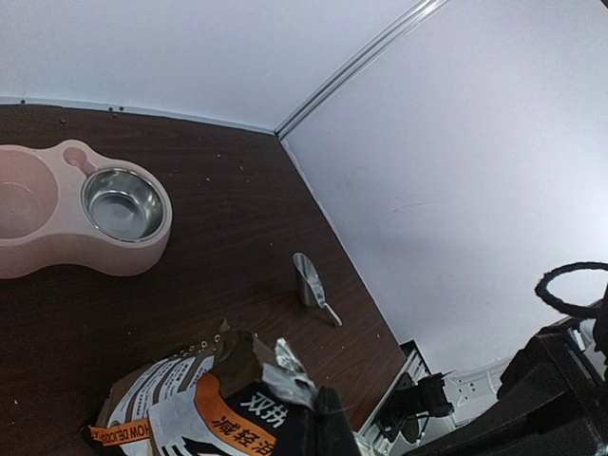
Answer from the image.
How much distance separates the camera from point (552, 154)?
Approximately 57.4 cm.
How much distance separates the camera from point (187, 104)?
Approximately 61.7 cm.
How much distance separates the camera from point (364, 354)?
Approximately 63.6 cm.
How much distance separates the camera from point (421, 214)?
Approximately 75.9 cm.
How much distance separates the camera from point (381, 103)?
Approximately 76.8 cm.
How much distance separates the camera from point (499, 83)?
Approximately 61.0 cm.
